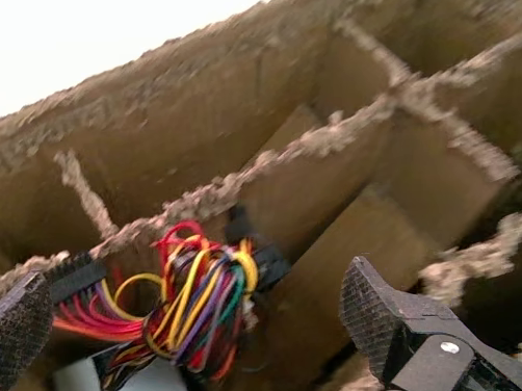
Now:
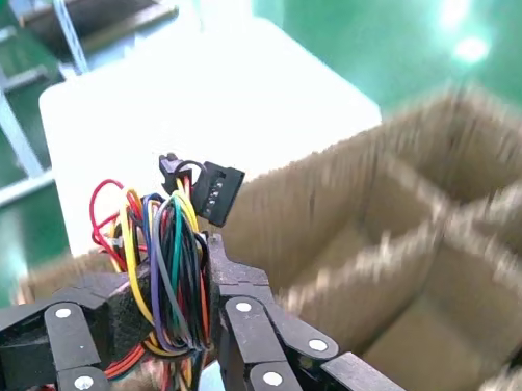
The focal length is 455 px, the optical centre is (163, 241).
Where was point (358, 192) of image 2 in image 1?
[310, 59]
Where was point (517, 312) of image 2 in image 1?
[475, 182]
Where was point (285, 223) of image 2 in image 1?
[226, 95]
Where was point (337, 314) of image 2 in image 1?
[280, 199]
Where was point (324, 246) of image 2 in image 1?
[273, 127]
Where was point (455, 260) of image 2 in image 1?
[413, 128]
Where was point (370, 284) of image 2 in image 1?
[317, 158]
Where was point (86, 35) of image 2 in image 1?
out of view
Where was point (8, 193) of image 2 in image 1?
out of view
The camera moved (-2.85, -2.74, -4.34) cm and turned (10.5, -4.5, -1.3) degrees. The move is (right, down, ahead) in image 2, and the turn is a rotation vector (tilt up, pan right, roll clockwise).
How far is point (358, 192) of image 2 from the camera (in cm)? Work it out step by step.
In image 1: (310, 59)
Lens distortion: small
With the camera's turn undone = (310, 59) rotated by (-10.5, 4.5, 1.3) degrees = (345, 150)
Shift in y = 150 - 192 = -42 px
Pixels from centre = 150 - 241 = -91 px
Depth = (focal length * move down - pixels from centre * move ahead) / shift = (455 * (-2.74) - (-91) * (-4.34)) / (-42) = (-1246.7 - 394.94) / (-42) = -1641.64 / (-42) = 39.1 cm
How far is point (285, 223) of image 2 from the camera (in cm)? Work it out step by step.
In image 1: (226, 95)
Lens distortion: small
With the camera's turn undone = (226, 95) rotated by (-10.5, 4.5, 1.3) degrees = (262, 183)
Shift in y = 183 - 223 = -40 px
Pixels from centre = 183 - 241 = -58 px
Depth = (focal length * move down - pixels from centre * move ahead) / shift = (455 * (-2.74) - (-58) * (-4.34)) / (-40) = (-1246.7 - 251.72) / (-40) = -1498.42 / (-40) = 37.5 cm
